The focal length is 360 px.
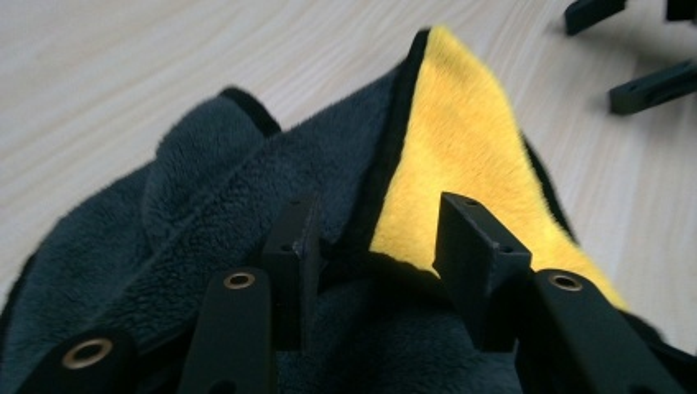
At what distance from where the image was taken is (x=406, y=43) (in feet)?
0.798

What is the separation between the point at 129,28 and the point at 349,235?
0.195m

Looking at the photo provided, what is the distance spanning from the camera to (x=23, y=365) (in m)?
0.116

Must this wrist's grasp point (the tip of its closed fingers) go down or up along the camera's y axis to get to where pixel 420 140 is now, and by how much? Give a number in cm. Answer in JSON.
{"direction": "up", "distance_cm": 3.5}

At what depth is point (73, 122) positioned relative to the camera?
0.177 m

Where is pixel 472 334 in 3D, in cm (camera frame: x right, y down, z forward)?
(2.7, 3.0, 7.8)

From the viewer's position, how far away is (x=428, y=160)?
0.170 meters

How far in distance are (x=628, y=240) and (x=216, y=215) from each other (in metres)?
0.201

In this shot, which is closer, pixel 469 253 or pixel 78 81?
pixel 469 253

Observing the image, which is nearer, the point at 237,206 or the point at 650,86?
the point at 237,206

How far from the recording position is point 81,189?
0.523 feet

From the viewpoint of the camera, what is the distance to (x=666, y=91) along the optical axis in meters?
0.209

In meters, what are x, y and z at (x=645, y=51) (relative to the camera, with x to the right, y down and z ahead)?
(0.231, -0.114, 0.276)

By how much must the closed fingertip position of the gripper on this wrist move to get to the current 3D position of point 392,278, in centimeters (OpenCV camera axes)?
(0.7, 2.3, 2.0)

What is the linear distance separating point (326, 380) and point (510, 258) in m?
0.072

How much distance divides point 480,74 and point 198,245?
0.170m

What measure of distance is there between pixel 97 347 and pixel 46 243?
11.1cm

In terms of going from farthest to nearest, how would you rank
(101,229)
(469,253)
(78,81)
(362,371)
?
(78,81)
(101,229)
(362,371)
(469,253)

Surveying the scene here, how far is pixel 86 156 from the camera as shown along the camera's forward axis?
0.168 m

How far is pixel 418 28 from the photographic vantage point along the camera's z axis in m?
0.254

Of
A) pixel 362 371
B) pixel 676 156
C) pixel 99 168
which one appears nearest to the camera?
pixel 362 371

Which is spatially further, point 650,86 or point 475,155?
point 650,86

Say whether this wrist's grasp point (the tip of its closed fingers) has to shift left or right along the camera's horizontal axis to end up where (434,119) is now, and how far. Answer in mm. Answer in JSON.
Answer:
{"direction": "right", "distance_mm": 34}

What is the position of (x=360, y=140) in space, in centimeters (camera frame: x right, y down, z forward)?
(0.6, -2.7, 16.9)

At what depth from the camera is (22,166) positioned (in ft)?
0.529

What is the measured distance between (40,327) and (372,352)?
0.114 meters

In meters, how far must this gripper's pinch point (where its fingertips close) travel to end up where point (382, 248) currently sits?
0.027
